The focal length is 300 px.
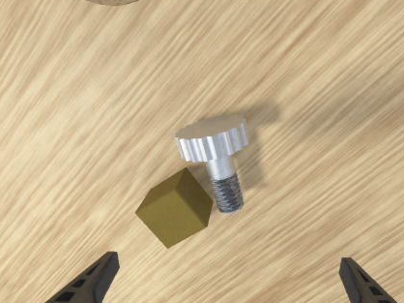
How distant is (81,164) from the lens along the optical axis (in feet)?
0.832

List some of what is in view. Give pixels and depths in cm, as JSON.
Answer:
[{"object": "block", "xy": [176, 208], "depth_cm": 21.1}, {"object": "bolt", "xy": [218, 144], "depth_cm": 17.9}]

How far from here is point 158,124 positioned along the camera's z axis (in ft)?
0.757

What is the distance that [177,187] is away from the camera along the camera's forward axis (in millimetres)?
210

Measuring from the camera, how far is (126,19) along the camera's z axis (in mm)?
207

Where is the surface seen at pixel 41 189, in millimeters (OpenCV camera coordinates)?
(-132, 32, 269)

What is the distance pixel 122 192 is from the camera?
25.8 centimetres

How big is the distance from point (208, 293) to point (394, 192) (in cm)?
19.0

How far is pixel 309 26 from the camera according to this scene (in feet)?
0.619

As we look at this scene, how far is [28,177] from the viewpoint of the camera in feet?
0.874

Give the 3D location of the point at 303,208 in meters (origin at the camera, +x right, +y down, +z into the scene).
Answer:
(0.083, 0.047, 0.237)

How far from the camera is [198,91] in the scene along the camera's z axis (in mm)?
216

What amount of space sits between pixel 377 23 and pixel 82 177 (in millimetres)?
244
